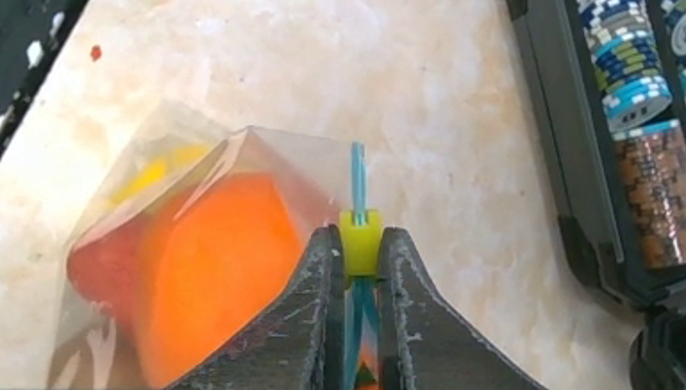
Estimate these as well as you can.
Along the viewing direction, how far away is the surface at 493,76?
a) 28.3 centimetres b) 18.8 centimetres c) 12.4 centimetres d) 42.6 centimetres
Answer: d
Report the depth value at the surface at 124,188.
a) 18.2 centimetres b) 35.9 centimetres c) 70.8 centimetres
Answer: b
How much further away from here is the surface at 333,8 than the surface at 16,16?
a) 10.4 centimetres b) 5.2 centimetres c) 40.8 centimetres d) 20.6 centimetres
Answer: b
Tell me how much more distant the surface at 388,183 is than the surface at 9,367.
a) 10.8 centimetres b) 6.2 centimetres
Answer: b
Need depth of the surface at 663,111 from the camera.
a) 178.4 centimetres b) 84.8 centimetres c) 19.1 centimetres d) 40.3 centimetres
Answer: d
